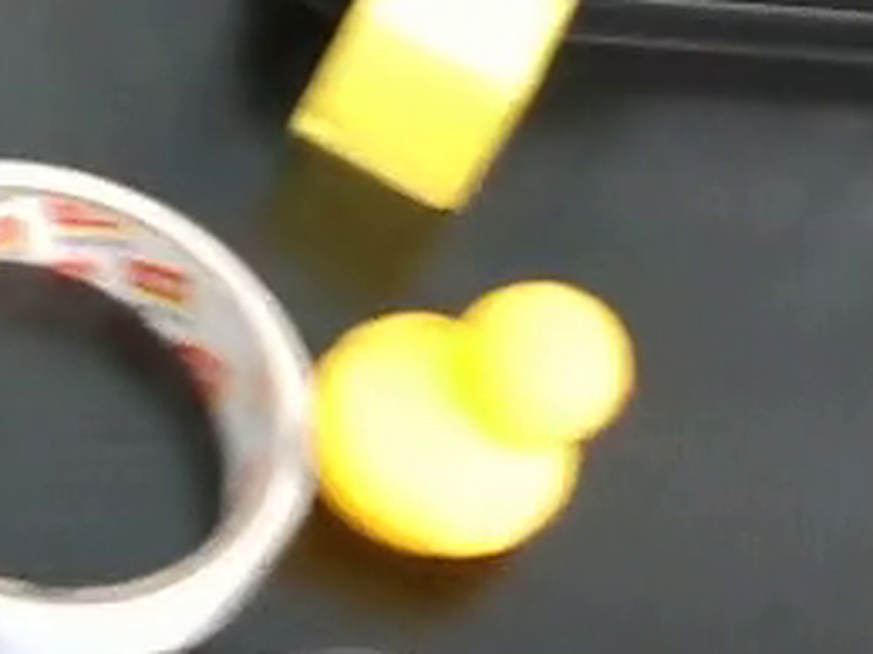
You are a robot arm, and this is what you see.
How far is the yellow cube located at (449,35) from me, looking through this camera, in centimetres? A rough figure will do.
~40 centimetres
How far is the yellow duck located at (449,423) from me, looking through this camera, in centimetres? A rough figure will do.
~36 centimetres
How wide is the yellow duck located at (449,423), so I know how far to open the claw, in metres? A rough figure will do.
~0.06 metres
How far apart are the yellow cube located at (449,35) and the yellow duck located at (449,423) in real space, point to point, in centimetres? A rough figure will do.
~9 centimetres
